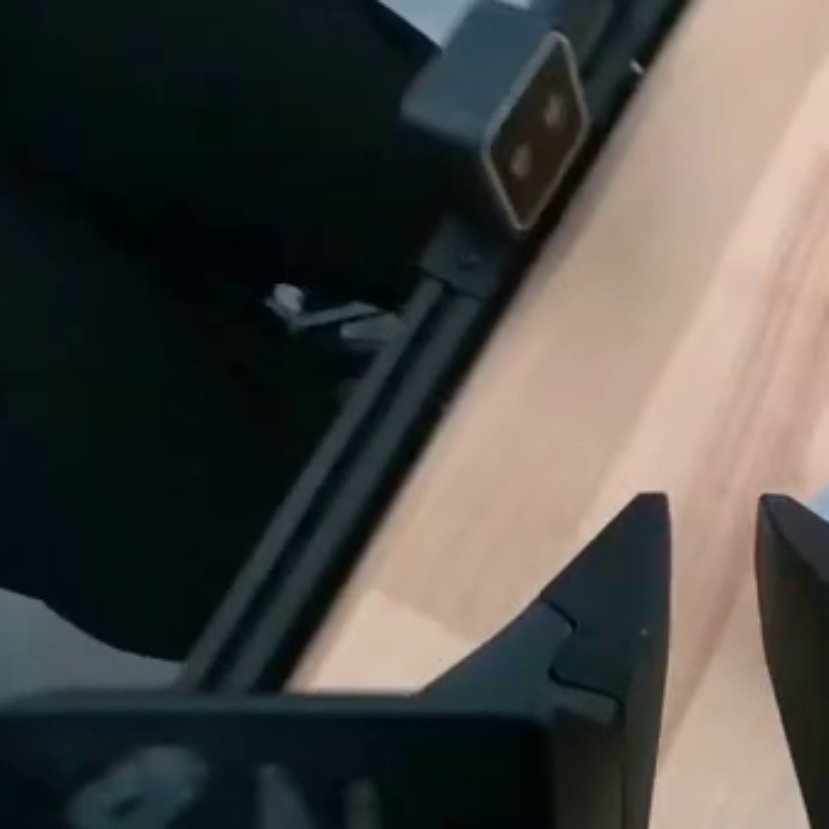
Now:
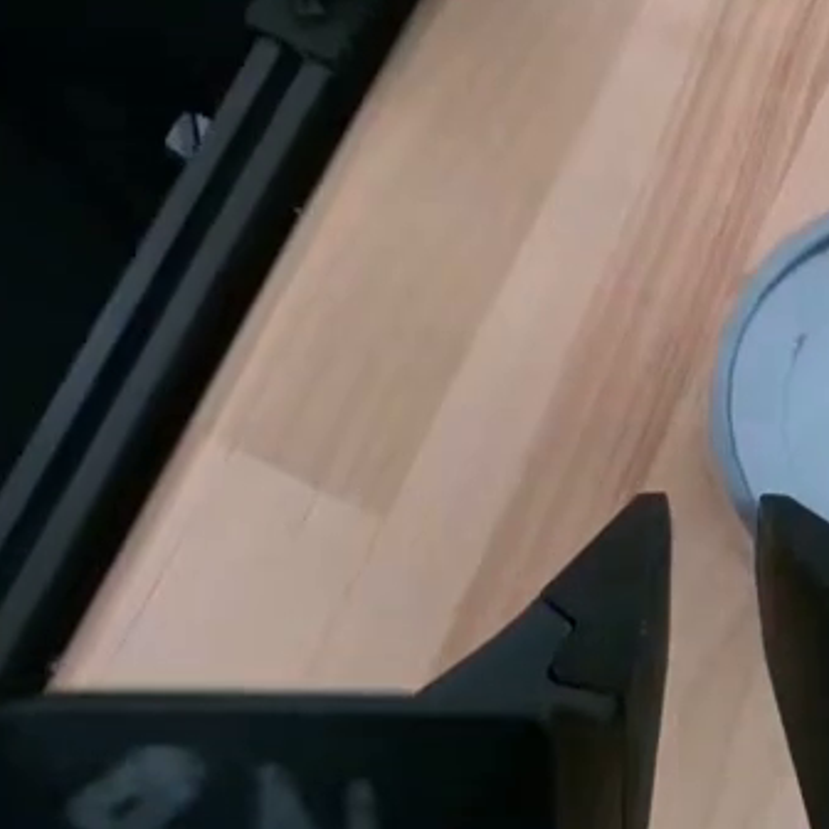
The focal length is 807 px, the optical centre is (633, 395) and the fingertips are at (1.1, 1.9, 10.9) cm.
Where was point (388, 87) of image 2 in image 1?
[520, 315]
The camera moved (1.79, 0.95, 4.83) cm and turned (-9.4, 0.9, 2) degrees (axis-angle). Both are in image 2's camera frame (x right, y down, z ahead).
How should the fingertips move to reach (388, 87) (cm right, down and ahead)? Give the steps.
Match in image 1: (520, 315)
Lens distortion: small
Corrected for the turn = (520, 315) rotated by (9.4, -0.9, -2) degrees = (498, 182)
Disparity in x = 498 − 388 = 110 px
Pixels from centre = 498 − 633 = -135 px
Depth = (focal length × move right − pixels from centre × move ahead) ÷ disparity = (807 × 1.79 − (-135) × 4.83) ÷ 110 = (1444.53 − (-652.05)) ÷ 110 = 2096.58 ÷ 110 = 19.1 cm
Right of the camera = (x − centre x) × depth ÷ focal length = (388 − 633) × 19.1 ÷ 807 = -5.8 cm
Down from the camera = (y − centre y) × depth ÷ focal length = (87 − 395) × 19.1 ÷ 807 = -7.3 cm
From the fingertips = (right, down, depth) − fingertips = (-5.8, -7.3, 19.1) − (1.1, 1.9, 10.9) = (-6.9, -9.2, 8.2) cm
Between the fingers? no
